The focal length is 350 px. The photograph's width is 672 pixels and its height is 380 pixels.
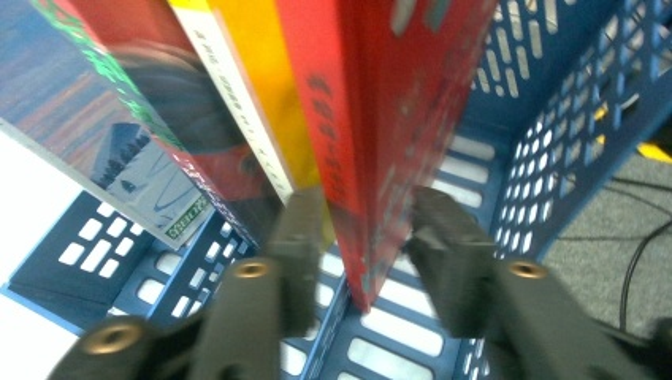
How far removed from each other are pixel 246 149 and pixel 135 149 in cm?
8.8

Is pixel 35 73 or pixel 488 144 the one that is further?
pixel 488 144

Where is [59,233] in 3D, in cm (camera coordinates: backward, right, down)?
(-19.9, -16.1, 2.5)

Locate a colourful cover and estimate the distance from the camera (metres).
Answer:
(102, 133), 0.178 metres

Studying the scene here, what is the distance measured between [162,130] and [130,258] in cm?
18.8

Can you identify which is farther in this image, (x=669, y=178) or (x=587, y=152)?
(x=669, y=178)

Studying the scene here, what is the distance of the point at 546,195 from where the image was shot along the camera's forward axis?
7.01 inches

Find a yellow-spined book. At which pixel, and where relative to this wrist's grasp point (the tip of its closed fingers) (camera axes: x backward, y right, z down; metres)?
(246, 95), offset (-0.002, -0.038, -0.038)

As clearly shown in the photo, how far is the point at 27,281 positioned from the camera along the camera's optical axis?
0.191 metres

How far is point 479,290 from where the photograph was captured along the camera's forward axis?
0.074 meters

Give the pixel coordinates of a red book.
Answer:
(381, 119)

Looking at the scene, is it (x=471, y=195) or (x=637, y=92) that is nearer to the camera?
(x=637, y=92)

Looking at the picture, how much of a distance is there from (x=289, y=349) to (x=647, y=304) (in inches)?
39.76

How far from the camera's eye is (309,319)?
0.254 feet

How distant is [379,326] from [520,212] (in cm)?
12.1

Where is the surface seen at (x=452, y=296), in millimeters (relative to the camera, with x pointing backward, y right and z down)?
(-75, 26, 23)

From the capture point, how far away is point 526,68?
23.6cm

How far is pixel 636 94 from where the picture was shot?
0.416 feet

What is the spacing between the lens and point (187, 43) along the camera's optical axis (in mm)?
103

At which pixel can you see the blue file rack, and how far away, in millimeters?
(557, 129), 198 millimeters

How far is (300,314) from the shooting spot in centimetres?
7.7
